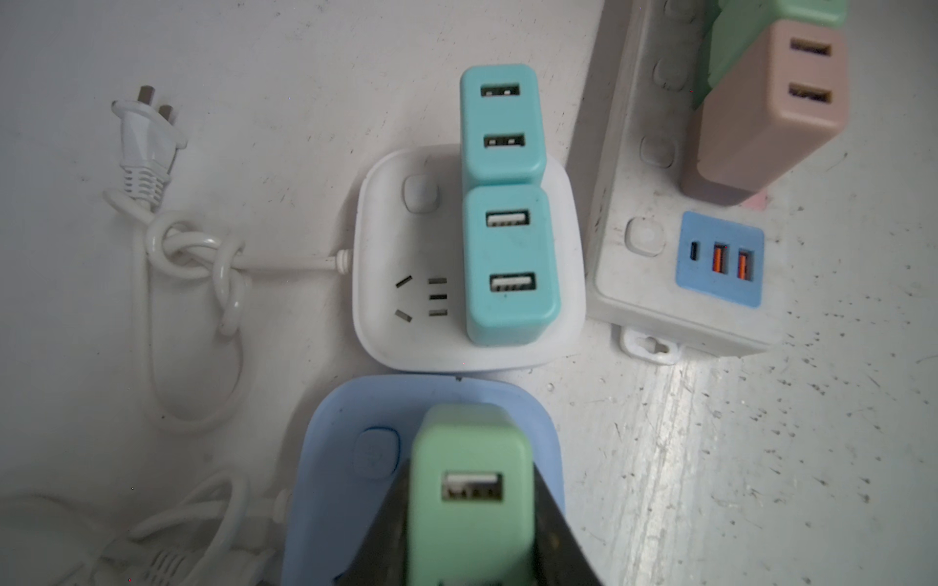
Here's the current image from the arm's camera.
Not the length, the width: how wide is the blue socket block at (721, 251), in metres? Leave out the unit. 0.034
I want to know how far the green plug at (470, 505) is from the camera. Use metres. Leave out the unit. 0.068
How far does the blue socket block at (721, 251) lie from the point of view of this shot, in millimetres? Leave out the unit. 141
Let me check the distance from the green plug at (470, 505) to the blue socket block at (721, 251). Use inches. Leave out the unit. 5.6
